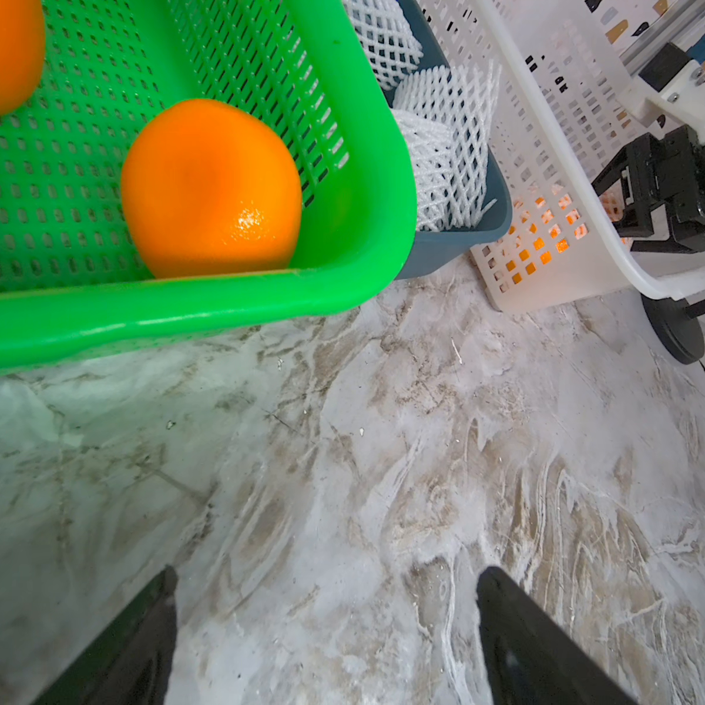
In the gripper frame, how far must I translate up or down so I'm aligned with the green basket at (134, 318)? Report lengths in centimeters. Number only. Use signs: + is down.
Answer:
-5.8
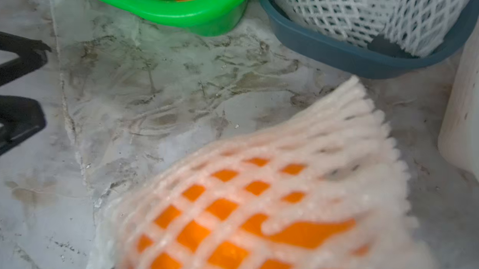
In the gripper frame, how far must I translate up or down so I'm aligned with the white basket at (467, 125)? Report lengths in centimeters. Number only. Positive means down.
Answer:
-2.5
